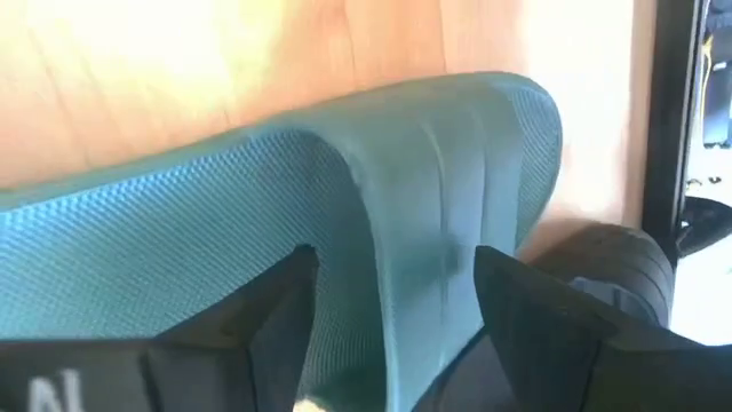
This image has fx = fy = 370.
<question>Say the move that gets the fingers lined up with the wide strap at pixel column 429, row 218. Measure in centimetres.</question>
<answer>0.8 cm to the right / 1.6 cm up</answer>
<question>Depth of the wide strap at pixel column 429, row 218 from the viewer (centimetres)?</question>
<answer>10.6 cm</answer>
